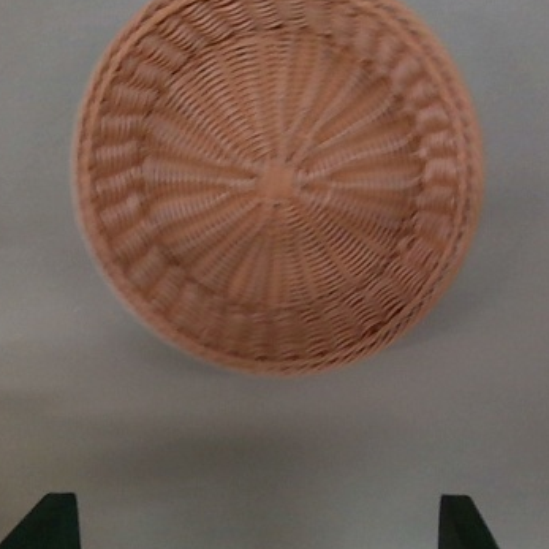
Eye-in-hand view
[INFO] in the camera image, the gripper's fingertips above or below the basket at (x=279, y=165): below
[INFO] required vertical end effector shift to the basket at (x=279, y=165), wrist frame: up 4.3 inches
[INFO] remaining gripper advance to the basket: 13.1 inches
